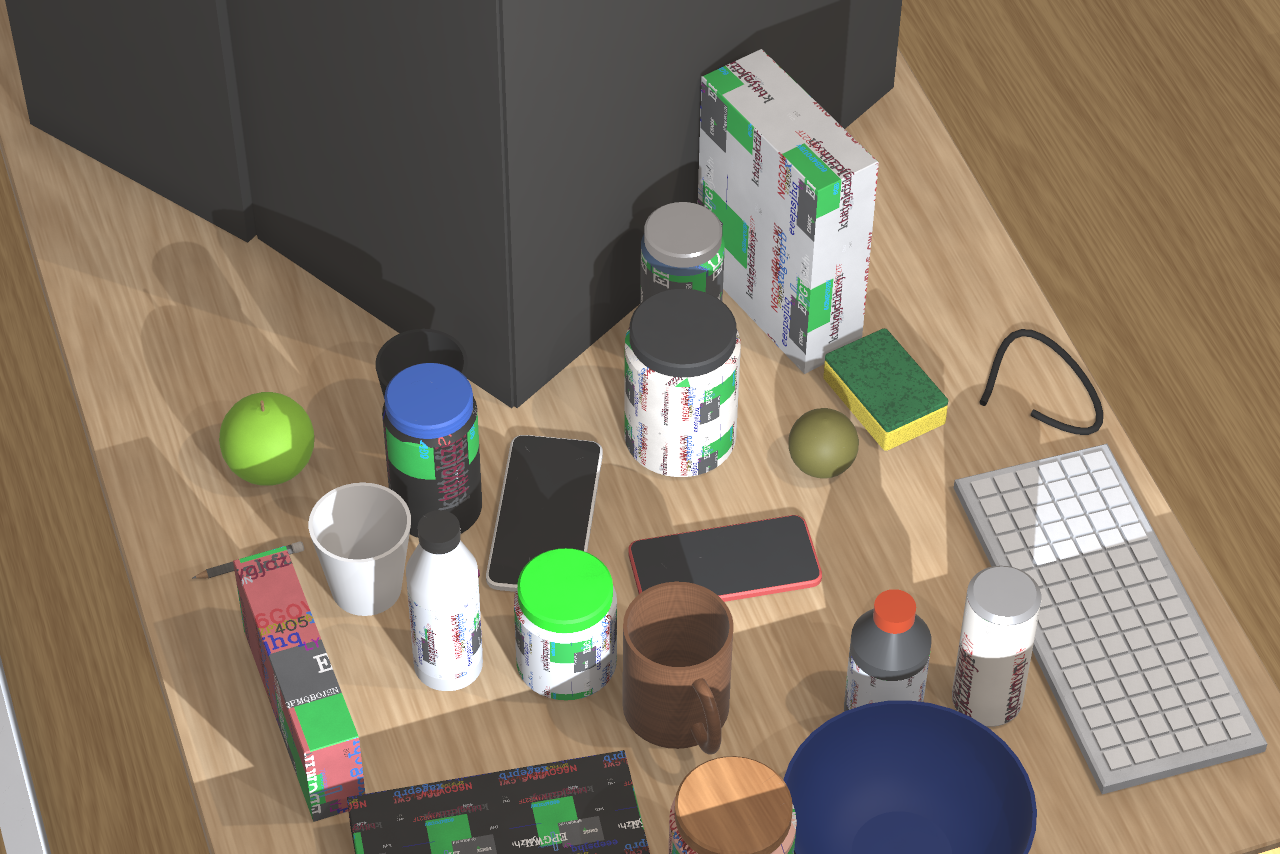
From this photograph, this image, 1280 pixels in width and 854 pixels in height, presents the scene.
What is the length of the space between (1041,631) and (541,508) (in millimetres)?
399

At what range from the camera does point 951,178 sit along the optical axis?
2.59m

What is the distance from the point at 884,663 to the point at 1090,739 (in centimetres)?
17.5

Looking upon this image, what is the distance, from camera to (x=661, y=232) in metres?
2.35

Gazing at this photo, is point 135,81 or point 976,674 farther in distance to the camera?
point 135,81

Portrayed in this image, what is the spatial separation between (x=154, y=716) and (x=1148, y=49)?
1549 mm

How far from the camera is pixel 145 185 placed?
2.57 m

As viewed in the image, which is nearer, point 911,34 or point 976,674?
point 976,674

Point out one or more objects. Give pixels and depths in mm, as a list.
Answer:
- jar (433, 443): 2231 mm

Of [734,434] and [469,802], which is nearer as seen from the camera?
[469,802]

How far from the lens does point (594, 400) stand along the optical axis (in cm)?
241.8

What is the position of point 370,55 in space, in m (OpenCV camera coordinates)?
(-0.202, -0.278, 2.235)

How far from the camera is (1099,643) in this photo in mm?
2247

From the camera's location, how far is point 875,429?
7.814 feet

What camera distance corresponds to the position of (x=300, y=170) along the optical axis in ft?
7.92

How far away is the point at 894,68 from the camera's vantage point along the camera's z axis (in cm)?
264.1

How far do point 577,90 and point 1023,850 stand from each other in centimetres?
64.7

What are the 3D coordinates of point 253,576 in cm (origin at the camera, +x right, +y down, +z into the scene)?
(-28.3, 11.0, 218.8)
